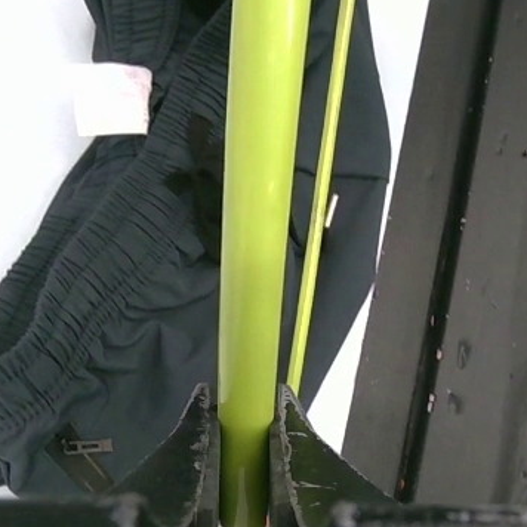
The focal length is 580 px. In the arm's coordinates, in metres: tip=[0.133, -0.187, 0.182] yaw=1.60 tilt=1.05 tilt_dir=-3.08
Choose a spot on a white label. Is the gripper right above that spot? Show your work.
White label: at (110, 92)
Going straight down, the gripper lands at: (247, 399)
Offset right in the image ≈ -0.074 m
Offset up in the image ≈ 0.155 m
Image right, in the arm's axes = (cos(yaw), sin(yaw)) = (cos(1.60), sin(1.60)) = (-0.029, 1.000)
Image up, in the arm's axes = (-sin(yaw), cos(yaw)) = (-1.000, -0.029)
Move = offset right × image right + offset up × image up = -0.074 × (-0.029, 1.000) + 0.155 × (-1.000, -0.029) = (-0.153, -0.078) m
Goal = tip + move = (0.133, -0.187) + (-0.153, -0.078) = (-0.020, -0.265) m
Length of the move = √((-0.153)² + (-0.078)²) = 0.172 m
Lined up (within 0.02 m)? 0.172 ≥ 0.02, so no
